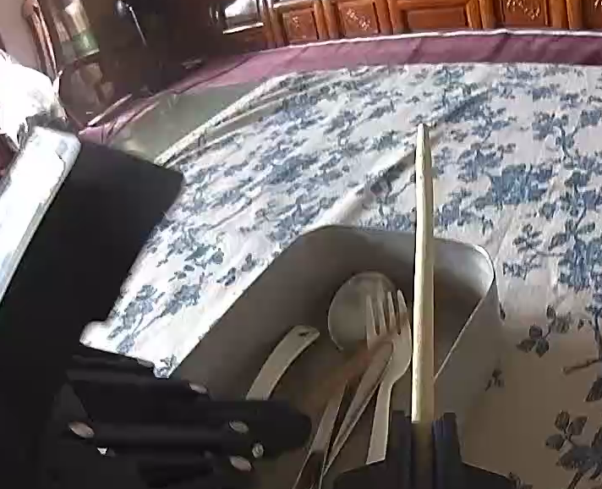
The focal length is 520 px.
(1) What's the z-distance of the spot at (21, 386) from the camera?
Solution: approximately 102 millimeters
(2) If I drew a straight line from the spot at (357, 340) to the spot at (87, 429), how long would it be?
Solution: approximately 175 millimeters
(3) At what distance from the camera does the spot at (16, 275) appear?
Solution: approximately 99 millimeters
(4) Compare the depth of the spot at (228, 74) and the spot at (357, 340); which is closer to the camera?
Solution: the spot at (357, 340)
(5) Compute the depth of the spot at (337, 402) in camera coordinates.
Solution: approximately 257 millimeters
